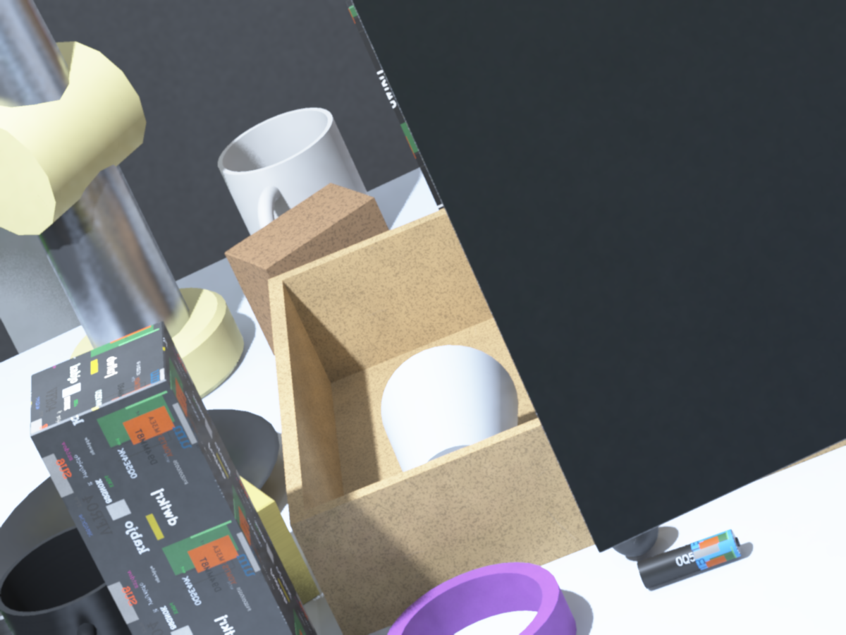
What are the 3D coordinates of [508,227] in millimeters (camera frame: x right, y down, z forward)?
(35, -37, 1560)

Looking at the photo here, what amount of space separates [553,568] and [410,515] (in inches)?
3.09

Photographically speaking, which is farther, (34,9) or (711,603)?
(34,9)

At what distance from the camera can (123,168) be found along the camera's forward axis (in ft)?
14.940

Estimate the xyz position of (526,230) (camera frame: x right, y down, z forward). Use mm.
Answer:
(42, -36, 1562)

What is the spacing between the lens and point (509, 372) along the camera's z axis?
2.131 metres

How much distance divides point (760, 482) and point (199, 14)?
3.062 metres

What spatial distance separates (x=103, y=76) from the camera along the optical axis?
222.4 cm

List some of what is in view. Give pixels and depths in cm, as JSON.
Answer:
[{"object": "battery", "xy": [689, 559], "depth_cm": 186.3}]

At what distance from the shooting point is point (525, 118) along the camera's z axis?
1543mm

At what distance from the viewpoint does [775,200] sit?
157.7 centimetres

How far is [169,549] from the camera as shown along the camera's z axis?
6.003 ft

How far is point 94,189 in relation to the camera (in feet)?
7.297

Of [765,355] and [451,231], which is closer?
[765,355]

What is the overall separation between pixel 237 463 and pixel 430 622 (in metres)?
0.281

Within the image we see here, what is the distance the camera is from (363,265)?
2178 millimetres

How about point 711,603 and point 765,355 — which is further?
point 711,603

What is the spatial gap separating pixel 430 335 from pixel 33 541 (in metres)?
0.258
